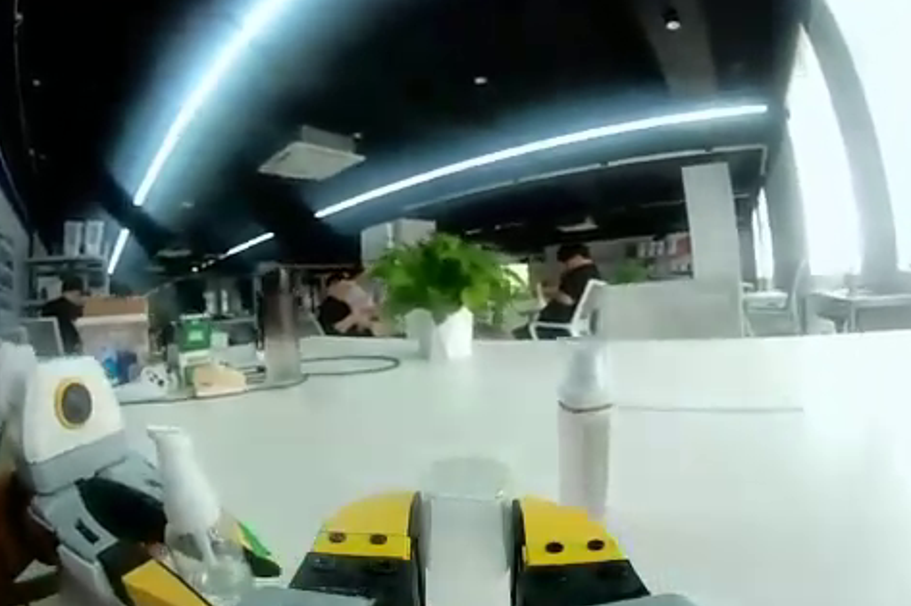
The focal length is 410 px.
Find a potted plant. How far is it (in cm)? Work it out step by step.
Location: (445, 279)
Endpoints: (405, 323), (492, 250)
Apparent size = sqrt((492 - 405)**2 + (323 - 250)**2) = 114 px
True size ~ 28.4 cm
Depth = focal length * true size / apparent size = 410 * 28.4 / 114 = 102.1 cm
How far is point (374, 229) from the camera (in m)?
5.723
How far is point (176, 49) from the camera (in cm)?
183.6
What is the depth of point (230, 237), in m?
4.860
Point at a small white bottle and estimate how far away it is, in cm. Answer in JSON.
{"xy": [586, 404], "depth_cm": 23.2}
